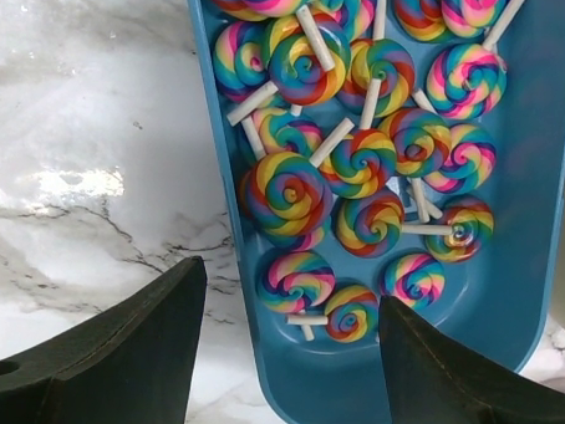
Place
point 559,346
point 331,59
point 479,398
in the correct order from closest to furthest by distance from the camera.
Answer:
1. point 479,398
2. point 331,59
3. point 559,346

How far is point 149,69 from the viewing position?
0.155 metres

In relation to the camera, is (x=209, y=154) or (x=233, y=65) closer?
(x=233, y=65)

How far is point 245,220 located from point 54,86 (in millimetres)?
71

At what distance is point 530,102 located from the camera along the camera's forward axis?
15.2 centimetres

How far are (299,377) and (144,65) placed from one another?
0.124m

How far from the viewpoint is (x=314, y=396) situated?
0.182 metres

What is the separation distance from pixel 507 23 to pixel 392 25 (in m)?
0.035

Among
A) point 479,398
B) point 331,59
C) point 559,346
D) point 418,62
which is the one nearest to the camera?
point 479,398

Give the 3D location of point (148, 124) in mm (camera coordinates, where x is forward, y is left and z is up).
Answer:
(161, 43, 28)

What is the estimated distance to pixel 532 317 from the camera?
0.166 meters

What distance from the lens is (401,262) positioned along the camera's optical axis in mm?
185

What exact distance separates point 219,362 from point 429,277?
9.3cm

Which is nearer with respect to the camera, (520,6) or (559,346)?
(520,6)

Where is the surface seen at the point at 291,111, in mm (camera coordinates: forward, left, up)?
(156, -3, 32)

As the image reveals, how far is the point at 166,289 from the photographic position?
0.129m

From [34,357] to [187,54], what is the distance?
4.03 inches

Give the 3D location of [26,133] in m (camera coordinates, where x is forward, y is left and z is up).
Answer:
(0.156, 0.079, 0.024)

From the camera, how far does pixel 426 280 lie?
18.8 cm

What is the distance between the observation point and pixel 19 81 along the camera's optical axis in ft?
0.494

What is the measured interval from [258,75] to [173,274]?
63 millimetres

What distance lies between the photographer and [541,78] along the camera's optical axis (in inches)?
5.72

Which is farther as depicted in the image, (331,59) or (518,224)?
(518,224)
